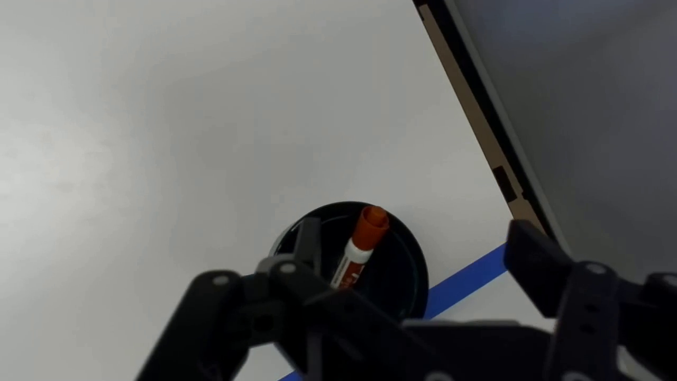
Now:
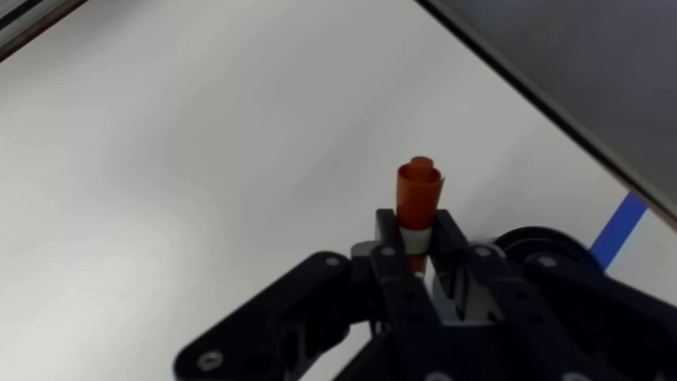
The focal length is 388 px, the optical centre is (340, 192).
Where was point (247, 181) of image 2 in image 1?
[129, 63]
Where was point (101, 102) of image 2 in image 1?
out of view
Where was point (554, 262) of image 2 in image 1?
on the gripper
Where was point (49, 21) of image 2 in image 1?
out of view
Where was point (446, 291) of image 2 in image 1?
on the gripper
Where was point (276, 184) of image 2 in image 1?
[160, 80]
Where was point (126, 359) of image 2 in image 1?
out of view
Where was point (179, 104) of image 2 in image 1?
out of view
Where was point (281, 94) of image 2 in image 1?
out of view
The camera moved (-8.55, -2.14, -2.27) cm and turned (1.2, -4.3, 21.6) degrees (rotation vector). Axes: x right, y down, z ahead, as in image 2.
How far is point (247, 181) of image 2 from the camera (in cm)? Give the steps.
Match in image 1: (129, 63)
Lens distortion: small
Without the rotation = (129, 63) rotated by (-1.2, 4.3, -21.6) degrees = (136, 154)
Shift in x = 136 − 247 = -111 px
Pixels from centre = 136 − 340 = -204 px
Depth = (focal length × move right − pixels from centre × move ahead) ÷ shift = (388 × (-8.55) − (-204) × (-2.27)) ÷ (-111) = (-3317.4 − 463.08) ÷ (-111) = -3780.48 ÷ (-111) = 34.1 cm
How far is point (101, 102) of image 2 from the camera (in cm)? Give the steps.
Match in image 1: out of view, so can't triangulate
Estimated depth ≈ 33.8 cm
